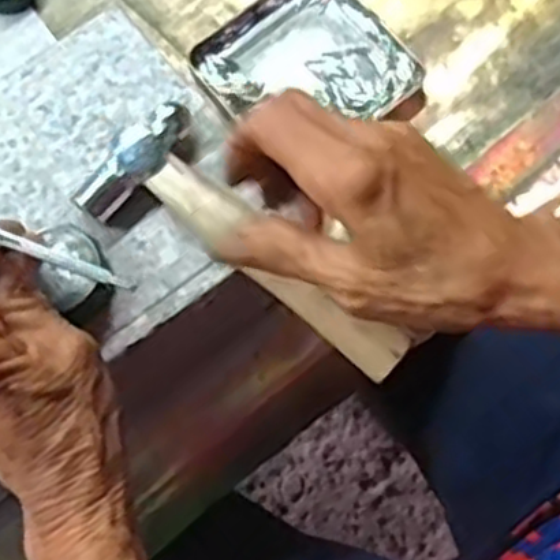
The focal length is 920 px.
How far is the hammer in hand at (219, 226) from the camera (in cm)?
38.4
